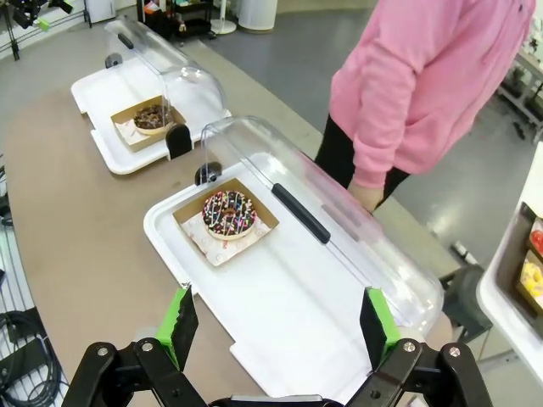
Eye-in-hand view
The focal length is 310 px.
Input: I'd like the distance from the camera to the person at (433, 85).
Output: About 0.469 m.
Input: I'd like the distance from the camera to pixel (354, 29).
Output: About 3.632 m.
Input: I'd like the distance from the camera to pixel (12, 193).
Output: About 0.522 m.
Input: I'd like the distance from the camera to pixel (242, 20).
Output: About 2.907 m.
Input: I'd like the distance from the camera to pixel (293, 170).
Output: About 0.402 m.
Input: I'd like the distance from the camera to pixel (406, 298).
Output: About 0.317 m.
